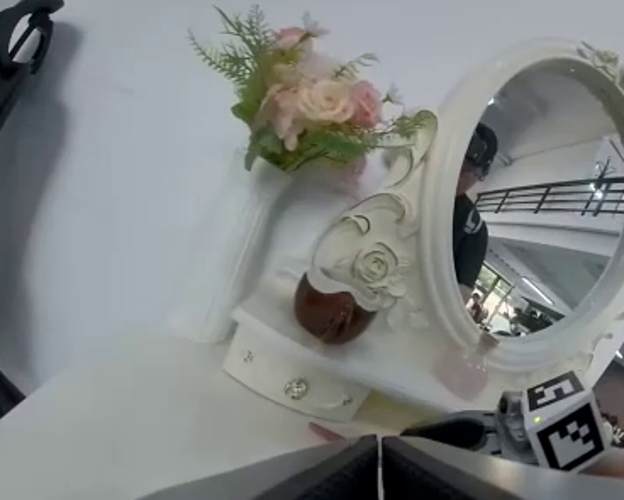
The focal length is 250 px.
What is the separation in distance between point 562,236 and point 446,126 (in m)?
3.774

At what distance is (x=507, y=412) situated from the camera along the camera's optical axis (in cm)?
16.2

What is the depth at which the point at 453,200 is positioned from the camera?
327 millimetres

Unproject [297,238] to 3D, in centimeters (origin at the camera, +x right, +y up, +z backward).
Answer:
(-2.1, 1.7, -37.4)

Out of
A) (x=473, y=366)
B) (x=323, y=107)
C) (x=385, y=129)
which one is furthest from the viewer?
(x=473, y=366)

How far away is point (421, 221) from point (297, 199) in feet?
0.571

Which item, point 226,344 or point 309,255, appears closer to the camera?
point 226,344

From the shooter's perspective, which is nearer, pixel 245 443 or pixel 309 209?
pixel 245 443

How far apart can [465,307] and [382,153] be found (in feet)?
0.873

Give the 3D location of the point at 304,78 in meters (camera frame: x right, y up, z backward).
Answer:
(-0.011, 0.137, -0.199)

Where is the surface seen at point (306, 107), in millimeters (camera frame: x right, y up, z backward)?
(-8, 111, -198)

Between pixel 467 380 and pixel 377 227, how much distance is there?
0.856 ft

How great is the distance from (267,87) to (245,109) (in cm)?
3.5

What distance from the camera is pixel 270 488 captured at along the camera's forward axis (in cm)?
5.6

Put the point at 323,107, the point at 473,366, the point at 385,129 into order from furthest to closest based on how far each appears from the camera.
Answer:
the point at 473,366, the point at 385,129, the point at 323,107

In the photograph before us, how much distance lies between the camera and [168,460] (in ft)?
0.515

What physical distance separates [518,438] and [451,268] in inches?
9.82

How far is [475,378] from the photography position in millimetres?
287

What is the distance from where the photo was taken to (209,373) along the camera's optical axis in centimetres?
27.3

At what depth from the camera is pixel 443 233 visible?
1.092ft

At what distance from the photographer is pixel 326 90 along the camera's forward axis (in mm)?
197

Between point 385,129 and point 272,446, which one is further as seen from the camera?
point 385,129

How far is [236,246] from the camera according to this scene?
306 millimetres
